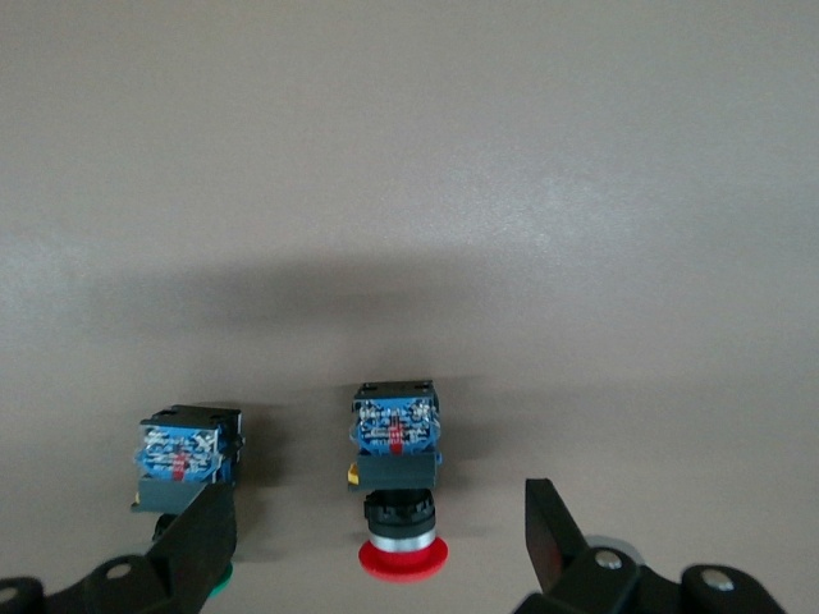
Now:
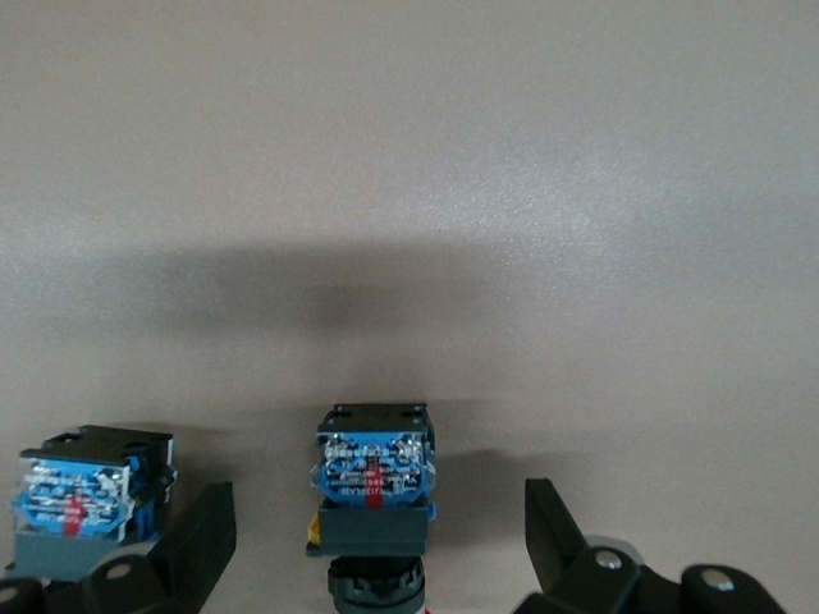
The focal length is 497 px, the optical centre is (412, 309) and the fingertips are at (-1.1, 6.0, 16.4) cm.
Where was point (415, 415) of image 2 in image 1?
[424, 387]
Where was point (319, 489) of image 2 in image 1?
[356, 441]
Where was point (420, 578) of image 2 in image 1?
[431, 506]
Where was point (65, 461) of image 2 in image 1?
[172, 426]
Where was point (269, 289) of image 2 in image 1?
[309, 298]
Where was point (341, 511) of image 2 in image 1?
[372, 457]
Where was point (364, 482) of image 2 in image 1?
[388, 434]
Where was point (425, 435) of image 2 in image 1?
[432, 400]
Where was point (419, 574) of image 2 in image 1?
[430, 504]
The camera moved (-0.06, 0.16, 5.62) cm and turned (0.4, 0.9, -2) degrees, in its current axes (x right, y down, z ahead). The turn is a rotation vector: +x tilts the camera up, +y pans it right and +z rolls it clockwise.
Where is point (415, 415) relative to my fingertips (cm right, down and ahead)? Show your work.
In image 1: (424, 387)
Lens distortion: small
Without the rotation = (424, 387) rotated by (-0.4, -0.9, 2) degrees = (413, 391)
Disparity in y = 391 − 415 = -24 px
Pixels from centre = 391 − 309 = 82 px
Depth = (focal length × move down − pixels from centre × move ahead) ÷ disparity = (497 × 0.16 − 82 × 5.62) ÷ (-24) = (79.52 − 460.84) ÷ (-24) = -381.32 ÷ (-24) = 15.9 cm
Right of the camera = (x − centre x) × depth ÷ focal length = (415 − 412) × 15.9 ÷ 497 = 0.1 cm
Down from the camera = (y − centre y) × depth ÷ focal length = (415 − 309) × 15.9 ÷ 497 = 3.4 cm
From the fingertips = (right, down, depth) − fingertips = (0.1, 3.4, 15.9) − (-1.1, 6.0, 16.4) = (1.2, -2.6, -0.5) cm
Is that point where the fingertips would close? no
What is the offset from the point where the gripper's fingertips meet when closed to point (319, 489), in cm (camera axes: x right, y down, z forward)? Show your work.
In image 1: (356, 441)
Lens distortion: small
Without the rotation = (356, 441) rotated by (-0.4, -0.9, 2) degrees = (343, 443)
Disparity in y = 443 − 489 = -46 px
Pixels from centre = 443 − 309 = 134 px
Depth = (focal length × move down − pixels from centre × move ahead) ÷ disparity = (497 × 0.16 − 134 × 5.62) ÷ (-46) = (79.52 − 753.08) ÷ (-46) = -673.56 ÷ (-46) = 14.6 cm
Right of the camera = (x − centre x) × depth ÷ focal length = (319 − 412) × 14.6 ÷ 497 = -2.7 cm
Down from the camera = (y − centre y) × depth ÷ focal length = (489 − 309) × 14.6 ÷ 497 = 5.3 cm
From the fingertips = (right, down, depth) − fingertips = (-2.7, 5.3, 14.6) − (-1.1, 6.0, 16.4) = (-1.6, -0.7, -1.8) cm
Is that point where the fingertips would close? yes
